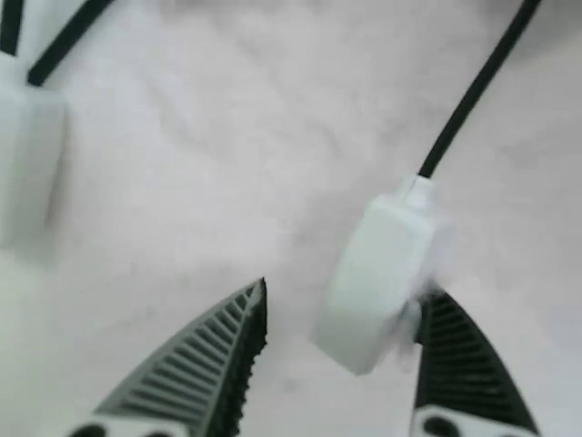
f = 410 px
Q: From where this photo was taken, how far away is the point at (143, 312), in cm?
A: 14.4 centimeters
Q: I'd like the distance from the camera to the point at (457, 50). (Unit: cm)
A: 10.6 centimeters
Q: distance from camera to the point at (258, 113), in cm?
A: 11.8 centimeters
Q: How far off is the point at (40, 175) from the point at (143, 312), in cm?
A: 5.5 centimeters
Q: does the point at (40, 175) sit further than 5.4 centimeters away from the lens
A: yes
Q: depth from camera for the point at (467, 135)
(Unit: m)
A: 0.112 meters
